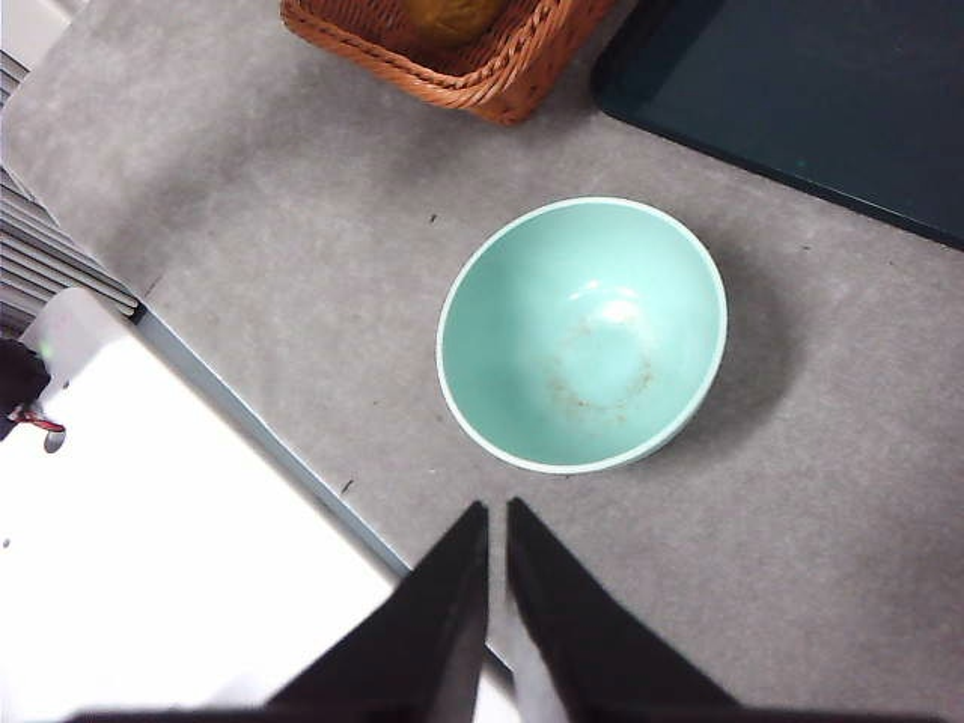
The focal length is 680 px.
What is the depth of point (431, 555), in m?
0.099
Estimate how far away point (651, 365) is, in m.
0.304
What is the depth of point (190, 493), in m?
0.390
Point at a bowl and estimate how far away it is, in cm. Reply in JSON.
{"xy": [580, 333], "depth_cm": 32.5}
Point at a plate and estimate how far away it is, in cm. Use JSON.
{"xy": [814, 91], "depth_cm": 32.6}
